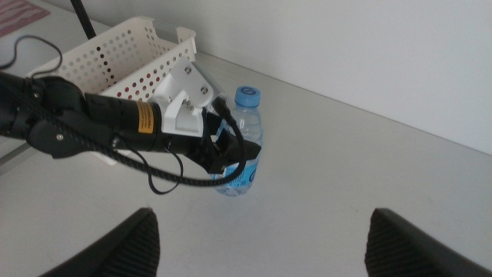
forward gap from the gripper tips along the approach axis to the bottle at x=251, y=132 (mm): 320
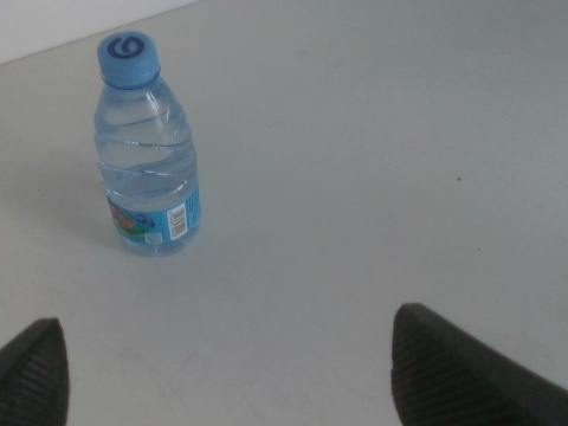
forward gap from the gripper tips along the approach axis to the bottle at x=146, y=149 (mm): 202
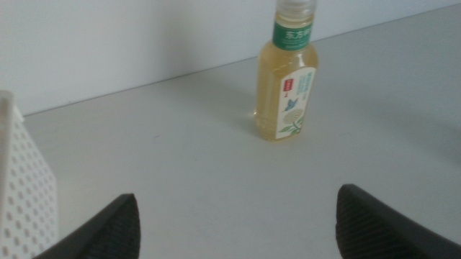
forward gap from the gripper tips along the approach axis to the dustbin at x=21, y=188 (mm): 156
